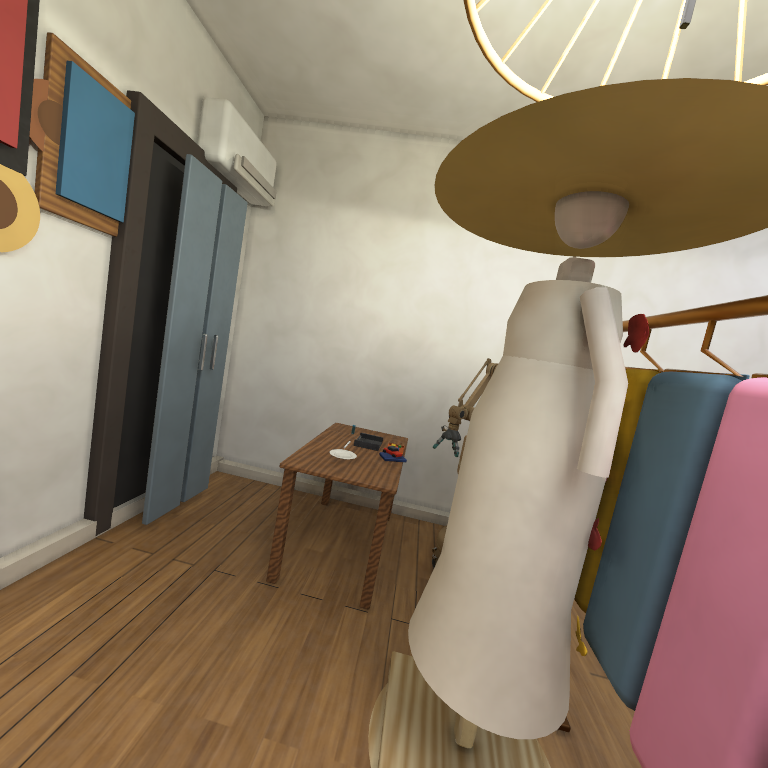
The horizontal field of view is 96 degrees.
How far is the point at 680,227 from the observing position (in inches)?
43.69

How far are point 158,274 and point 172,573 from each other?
178.0 centimetres

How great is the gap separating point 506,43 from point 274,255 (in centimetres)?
217.4

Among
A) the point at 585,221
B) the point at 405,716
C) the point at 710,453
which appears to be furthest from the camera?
the point at 405,716

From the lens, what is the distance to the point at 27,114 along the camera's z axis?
1.383 m

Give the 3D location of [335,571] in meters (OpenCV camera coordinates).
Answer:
(-0.305, 1.179, 2.151)

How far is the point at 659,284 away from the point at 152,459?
12.757ft

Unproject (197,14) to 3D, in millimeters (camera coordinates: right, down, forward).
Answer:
(-1146, -2271, 2103)

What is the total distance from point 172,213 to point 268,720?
2670 millimetres

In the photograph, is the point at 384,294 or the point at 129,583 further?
the point at 384,294

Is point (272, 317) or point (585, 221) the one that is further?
point (272, 317)

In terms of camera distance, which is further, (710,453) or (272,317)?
(272,317)

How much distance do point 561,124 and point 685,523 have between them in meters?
0.973

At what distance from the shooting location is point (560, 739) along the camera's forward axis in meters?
1.398

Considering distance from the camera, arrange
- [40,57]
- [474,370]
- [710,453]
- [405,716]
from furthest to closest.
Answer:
[474,370] > [40,57] > [405,716] > [710,453]

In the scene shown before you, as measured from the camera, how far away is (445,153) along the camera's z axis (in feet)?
9.315

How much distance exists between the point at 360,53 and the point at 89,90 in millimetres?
1533

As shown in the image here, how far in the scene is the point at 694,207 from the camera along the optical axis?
984mm

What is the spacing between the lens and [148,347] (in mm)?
2204

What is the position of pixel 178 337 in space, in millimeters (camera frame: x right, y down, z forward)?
(-1270, -287, 2114)

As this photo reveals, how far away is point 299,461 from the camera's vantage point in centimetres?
191.8

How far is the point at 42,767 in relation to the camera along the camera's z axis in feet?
3.391

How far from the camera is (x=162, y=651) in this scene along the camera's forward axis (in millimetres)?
1449
